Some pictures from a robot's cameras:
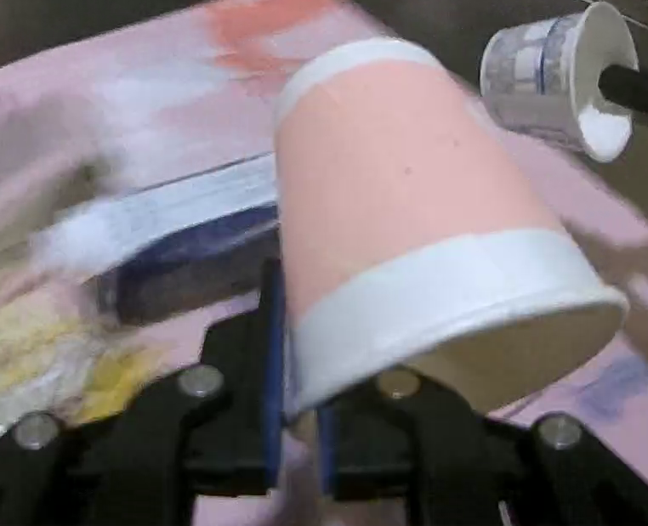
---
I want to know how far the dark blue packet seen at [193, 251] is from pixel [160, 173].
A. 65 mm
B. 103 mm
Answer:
B
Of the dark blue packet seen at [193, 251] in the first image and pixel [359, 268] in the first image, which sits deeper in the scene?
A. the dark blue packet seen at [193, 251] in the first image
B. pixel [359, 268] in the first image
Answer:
A
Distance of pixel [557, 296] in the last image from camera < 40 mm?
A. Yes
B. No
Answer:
B
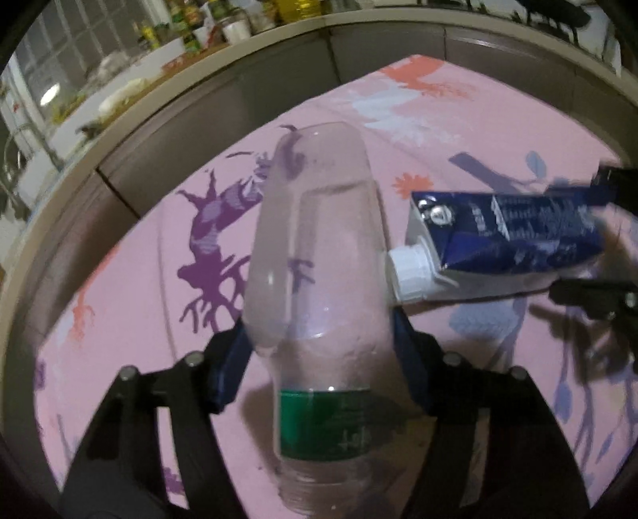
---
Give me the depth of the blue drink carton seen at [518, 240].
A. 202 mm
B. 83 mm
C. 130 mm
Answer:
B
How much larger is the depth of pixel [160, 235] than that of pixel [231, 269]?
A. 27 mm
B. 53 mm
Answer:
B
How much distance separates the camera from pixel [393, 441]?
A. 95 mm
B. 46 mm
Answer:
A
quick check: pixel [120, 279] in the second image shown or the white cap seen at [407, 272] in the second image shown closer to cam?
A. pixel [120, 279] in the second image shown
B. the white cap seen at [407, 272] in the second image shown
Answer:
B
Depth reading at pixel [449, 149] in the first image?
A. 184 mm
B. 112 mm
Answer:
B
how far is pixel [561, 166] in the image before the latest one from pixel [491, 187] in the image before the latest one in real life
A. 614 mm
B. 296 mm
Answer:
B
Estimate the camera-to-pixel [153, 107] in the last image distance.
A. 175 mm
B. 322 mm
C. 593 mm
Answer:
B
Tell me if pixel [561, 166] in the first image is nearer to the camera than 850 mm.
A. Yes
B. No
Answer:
A
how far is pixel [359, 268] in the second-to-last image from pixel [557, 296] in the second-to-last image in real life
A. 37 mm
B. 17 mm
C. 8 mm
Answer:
A
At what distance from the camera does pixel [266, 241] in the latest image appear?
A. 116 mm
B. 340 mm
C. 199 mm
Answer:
A
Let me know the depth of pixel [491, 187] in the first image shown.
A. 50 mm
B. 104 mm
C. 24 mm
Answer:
B
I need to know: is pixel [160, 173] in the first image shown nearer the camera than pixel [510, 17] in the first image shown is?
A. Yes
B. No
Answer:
A
